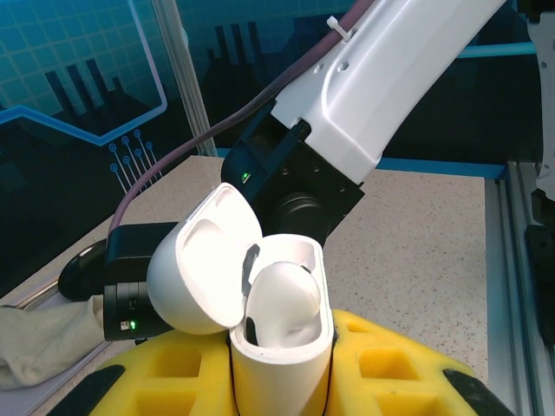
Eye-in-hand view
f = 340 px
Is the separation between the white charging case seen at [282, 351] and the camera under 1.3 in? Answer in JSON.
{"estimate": false}
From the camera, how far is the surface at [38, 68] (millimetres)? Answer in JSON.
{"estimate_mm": 574}
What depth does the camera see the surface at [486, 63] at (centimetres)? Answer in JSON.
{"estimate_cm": 57.8}
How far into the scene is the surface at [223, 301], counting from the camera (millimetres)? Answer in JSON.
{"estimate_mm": 71}
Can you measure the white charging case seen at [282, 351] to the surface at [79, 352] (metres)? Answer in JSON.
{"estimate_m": 0.449}
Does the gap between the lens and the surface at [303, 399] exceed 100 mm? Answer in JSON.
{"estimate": false}
